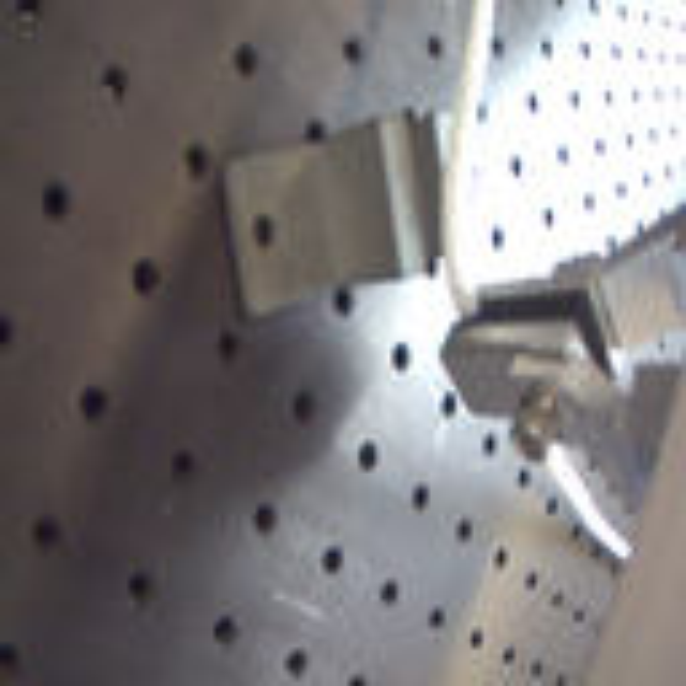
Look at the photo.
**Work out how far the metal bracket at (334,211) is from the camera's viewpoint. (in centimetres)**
14.8 centimetres.

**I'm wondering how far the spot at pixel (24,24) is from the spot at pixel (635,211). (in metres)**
Looks like 0.277 metres.

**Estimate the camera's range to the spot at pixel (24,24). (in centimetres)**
Looks like 10.4 centimetres.

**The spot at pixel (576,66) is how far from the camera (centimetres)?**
The camera is 23.1 centimetres from the spot at pixel (576,66).

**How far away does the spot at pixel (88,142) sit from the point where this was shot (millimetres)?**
The spot at pixel (88,142) sits about 115 millimetres away.

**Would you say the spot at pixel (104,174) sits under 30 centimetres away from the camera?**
yes

